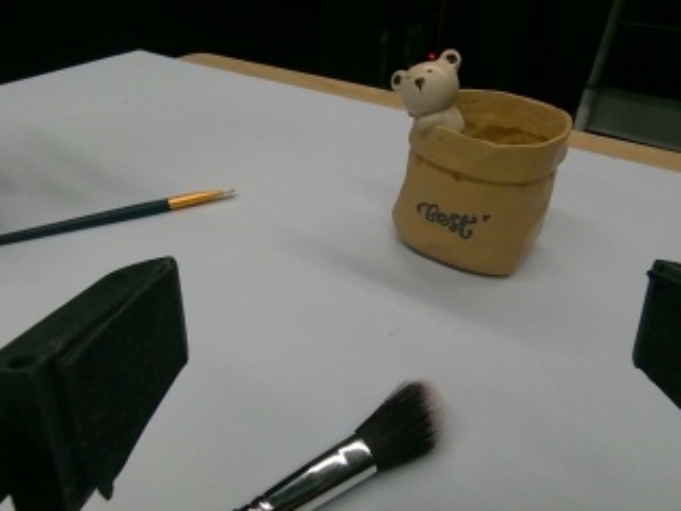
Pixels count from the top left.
**Question:** The point at (435, 403) closer than the silver ferrule near (360, 452)? Return a boolean.
**Answer:** False

**Question:** Measure the point at (509, 226) to the point at (435, 403), straight line.
**Answer:** ~9.5 cm

**Question:** depth from camera for the point at (450, 147)
**Answer:** 21.2 cm or so.

**Question:** Which is nearer to us in this shot, the point at (571, 429) or the point at (11, 37)?
**Answer:** The closer one is the point at (571, 429).

**Question:** What's the distance from my viewpoint to the point at (509, 226)?
**Answer:** Roughly 22.3 cm from the viewpoint.

**Question:** How far back from the lens is the point at (641, 184)?
**Answer:** Maybe 32.7 cm.

**Question:** How far is the point at (499, 218) from me, looking through this camera?
**Answer:** Looks like 22.0 cm.

